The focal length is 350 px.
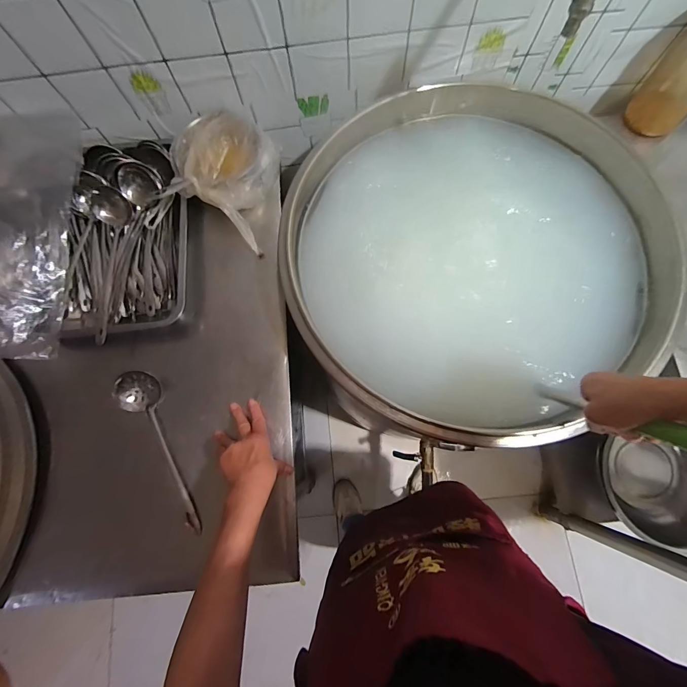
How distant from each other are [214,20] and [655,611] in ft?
5.77

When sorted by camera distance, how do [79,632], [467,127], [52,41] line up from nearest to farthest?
1. [52,41]
2. [467,127]
3. [79,632]

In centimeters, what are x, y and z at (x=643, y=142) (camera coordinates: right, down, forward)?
(59.7, -40.1, 68.7)

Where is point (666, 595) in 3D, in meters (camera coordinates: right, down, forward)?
(0.956, 0.745, 1.021)

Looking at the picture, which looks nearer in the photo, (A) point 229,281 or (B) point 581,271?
(B) point 581,271

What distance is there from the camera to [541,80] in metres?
0.63

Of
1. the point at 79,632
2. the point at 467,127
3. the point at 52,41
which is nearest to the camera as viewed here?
the point at 52,41

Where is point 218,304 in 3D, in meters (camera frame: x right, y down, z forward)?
(-0.230, -0.072, 0.635)

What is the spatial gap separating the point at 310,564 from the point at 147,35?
1.31 metres

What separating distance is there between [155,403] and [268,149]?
18.47 inches

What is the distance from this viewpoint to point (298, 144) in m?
0.70

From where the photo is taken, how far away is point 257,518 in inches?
16.02

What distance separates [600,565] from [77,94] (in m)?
1.81

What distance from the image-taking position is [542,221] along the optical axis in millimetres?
594

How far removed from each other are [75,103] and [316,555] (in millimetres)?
1263

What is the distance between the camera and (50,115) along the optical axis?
22.45 inches

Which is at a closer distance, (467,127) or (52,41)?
(52,41)

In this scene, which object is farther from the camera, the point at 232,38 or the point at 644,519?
the point at 644,519

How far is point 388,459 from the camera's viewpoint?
122.2 centimetres

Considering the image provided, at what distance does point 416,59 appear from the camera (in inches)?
22.72

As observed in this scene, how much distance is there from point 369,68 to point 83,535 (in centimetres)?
90.0

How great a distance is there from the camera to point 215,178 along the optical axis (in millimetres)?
565

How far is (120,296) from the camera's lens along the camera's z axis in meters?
0.59
